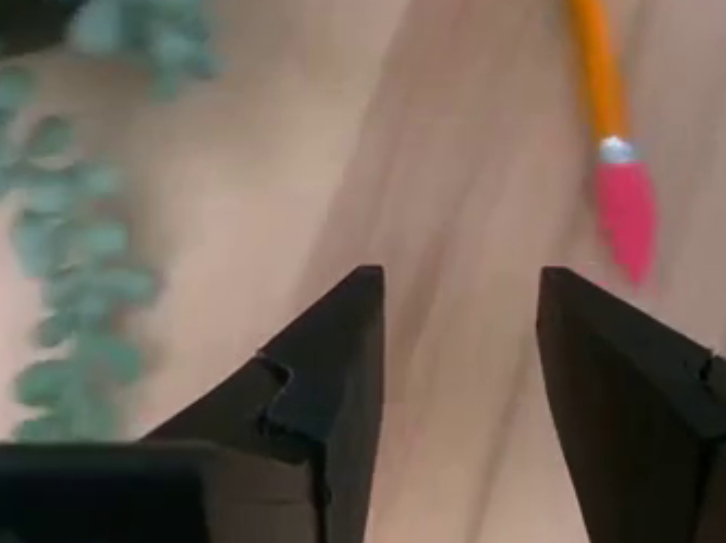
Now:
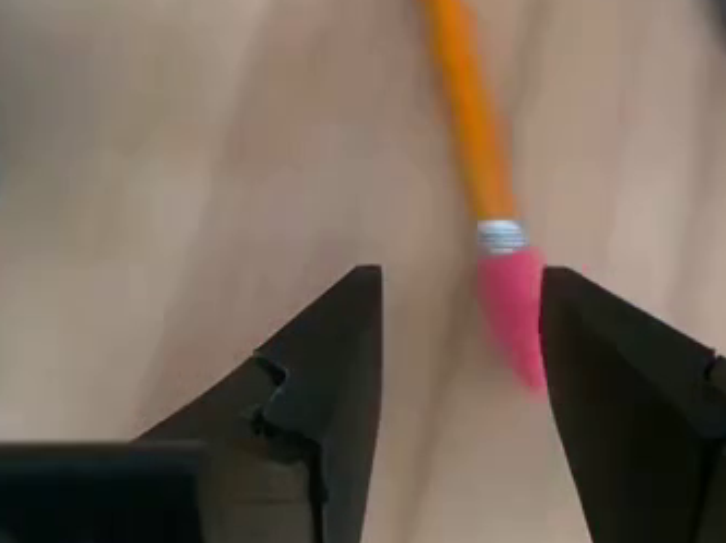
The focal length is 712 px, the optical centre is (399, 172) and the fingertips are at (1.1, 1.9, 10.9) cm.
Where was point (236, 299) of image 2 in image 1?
[388, 189]
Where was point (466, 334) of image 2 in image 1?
[582, 233]
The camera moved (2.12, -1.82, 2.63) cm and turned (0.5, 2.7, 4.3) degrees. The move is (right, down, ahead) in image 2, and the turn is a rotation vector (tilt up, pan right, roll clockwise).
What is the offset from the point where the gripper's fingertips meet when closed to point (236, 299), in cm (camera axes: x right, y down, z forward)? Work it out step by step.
In image 1: (388, 189)
Lens distortion: small
Without the rotation = (388, 189) rotated by (-0.5, -2.7, -4.3) degrees = (356, 197)
Disparity in x = 356 - 236 = 120 px
Pixels from centre = 356 - 399 = -43 px
Depth = (focal length · move right - pixels from centre · move ahead) / disparity = (712 · 2.12 - (-43) · 2.63) / 120 = (1509.44 - (-113.09)) / 120 = 1622.53 / 120 = 13.5 cm
Right of the camera = (x - centre x) · depth / focal length = (236 - 399) · 13.5 / 712 = -3.1 cm
Down from the camera = (y - centre y) · depth / focal length = (299 - 172) · 13.5 / 712 = 2.4 cm
From the fingertips = (right, down, depth) - fingertips = (-3.1, 2.4, 13.5) - (1.1, 1.9, 10.9) = (-4.2, 0.5, 2.6) cm
Is that point where the fingertips would close? no
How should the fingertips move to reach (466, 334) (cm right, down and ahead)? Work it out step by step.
In image 1: (582, 233)
Lens distortion: small
Without the rotation = (582, 233) rotated by (-0.5, -2.7, -4.3) degrees = (551, 226)
Disparity in y = 226 - 334 = -108 px
Pixels from centre = 226 - 172 = 54 px
Depth = (focal length · move down - pixels from centre · move ahead) / disparity = (712 · (-1.82) - 54 · 2.63) / (-108) = (-1295.84 - 142.02) / (-108) = -1437.86 / (-108) = 13.3 cm
Right of the camera = (x - centre x) · depth / focal length = (466 - 399) · 13.3 / 712 = 1.3 cm
Down from the camera = (y - centre y) · depth / focal length = (334 - 172) · 13.3 / 712 = 3.0 cm
From the fingertips = (right, down, depth) - fingertips = (1.3, 3.0, 13.3) - (1.1, 1.9, 10.9) = (0.2, 1.1, 2.4) cm
Is that point where the fingertips would close? no
